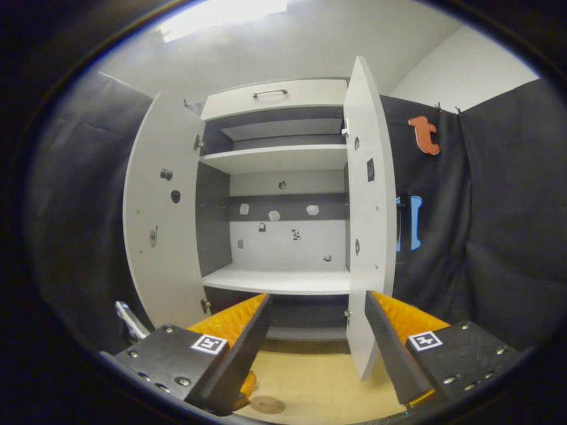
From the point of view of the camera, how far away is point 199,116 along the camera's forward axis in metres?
0.569

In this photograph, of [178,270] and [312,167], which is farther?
[312,167]

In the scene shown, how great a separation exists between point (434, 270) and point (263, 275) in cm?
92.4

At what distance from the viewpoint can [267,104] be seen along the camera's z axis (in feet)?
1.758

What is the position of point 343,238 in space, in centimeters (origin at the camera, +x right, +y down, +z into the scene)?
(25.0, 12.6, 75.9)

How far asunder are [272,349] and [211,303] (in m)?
0.320

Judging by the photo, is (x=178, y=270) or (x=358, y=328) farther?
(x=178, y=270)

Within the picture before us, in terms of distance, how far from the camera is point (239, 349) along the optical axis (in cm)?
7.0

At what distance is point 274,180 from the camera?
80.9 centimetres

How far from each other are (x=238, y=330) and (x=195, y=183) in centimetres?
56.6

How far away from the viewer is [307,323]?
678 millimetres

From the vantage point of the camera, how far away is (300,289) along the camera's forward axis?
0.548m

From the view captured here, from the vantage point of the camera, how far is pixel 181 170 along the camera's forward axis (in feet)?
1.578

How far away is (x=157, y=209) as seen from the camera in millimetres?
394

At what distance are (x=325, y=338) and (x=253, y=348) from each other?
0.683 metres

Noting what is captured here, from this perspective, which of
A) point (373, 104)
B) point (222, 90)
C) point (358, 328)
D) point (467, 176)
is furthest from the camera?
point (467, 176)

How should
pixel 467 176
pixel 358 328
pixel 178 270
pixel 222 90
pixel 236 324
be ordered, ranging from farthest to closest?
pixel 467 176
pixel 222 90
pixel 178 270
pixel 358 328
pixel 236 324

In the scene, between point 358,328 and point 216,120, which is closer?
point 358,328

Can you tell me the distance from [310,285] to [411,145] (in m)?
0.942

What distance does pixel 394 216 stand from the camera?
22.3cm

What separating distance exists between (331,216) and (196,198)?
1.726ft

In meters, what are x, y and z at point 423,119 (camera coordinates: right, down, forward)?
(0.812, -0.666, 0.787)

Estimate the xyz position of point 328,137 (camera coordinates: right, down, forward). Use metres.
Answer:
(0.189, -0.388, 0.777)
